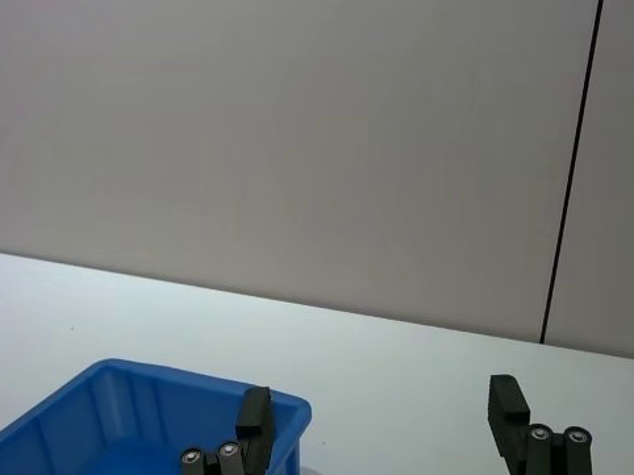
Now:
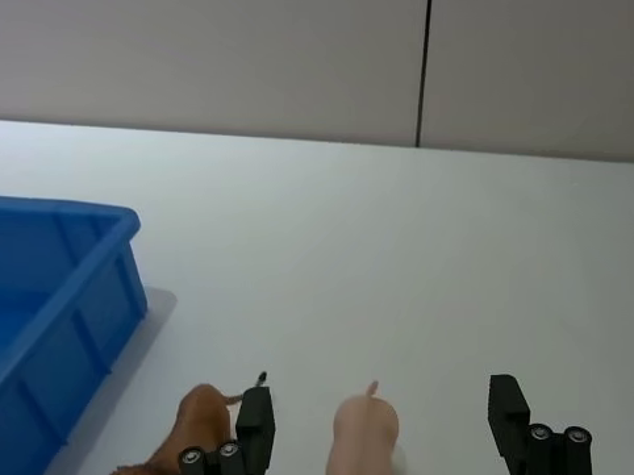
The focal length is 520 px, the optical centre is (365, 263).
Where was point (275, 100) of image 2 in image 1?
[412, 290]
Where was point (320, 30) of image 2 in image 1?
[461, 237]
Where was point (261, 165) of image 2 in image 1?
[397, 349]
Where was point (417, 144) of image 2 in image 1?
[542, 339]
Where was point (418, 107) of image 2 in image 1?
[545, 307]
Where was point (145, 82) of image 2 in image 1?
[302, 265]
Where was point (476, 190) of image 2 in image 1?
[605, 397]
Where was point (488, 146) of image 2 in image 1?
[613, 349]
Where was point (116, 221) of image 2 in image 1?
[295, 410]
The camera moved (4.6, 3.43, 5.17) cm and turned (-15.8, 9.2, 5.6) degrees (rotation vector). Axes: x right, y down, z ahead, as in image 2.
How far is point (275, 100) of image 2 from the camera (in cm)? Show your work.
Match in image 1: (412, 290)
Lens distortion: small
Corrected for the turn = (412, 290) rotated by (15.8, -9.2, -5.6) degrees = (323, 144)
Disparity in x = 323 - 275 = 48 px
Pixels from centre = 323 - 365 = -42 px
Depth = (focal length * move right - pixels from centre * move ahead) / disparity = (520 * 4.6 - (-42) * 5.17) / 48 = (2392 - (-217.14)) / 48 = 2609.14 / 48 = 54.4 cm
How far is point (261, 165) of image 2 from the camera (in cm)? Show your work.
Match in image 1: (397, 349)
Lens distortion: small
Corrected for the turn = (397, 349) rotated by (15.8, -9.2, -5.6) degrees = (314, 205)
Disparity in x = 314 - 261 = 53 px
Pixels from centre = 314 - 365 = -51 px
Depth = (focal length * move right - pixels from centre * move ahead) / disparity = (520 * 4.6 - (-51) * 5.17) / 53 = (2392 - (-263.67)) / 53 = 2655.67 / 53 = 50.1 cm
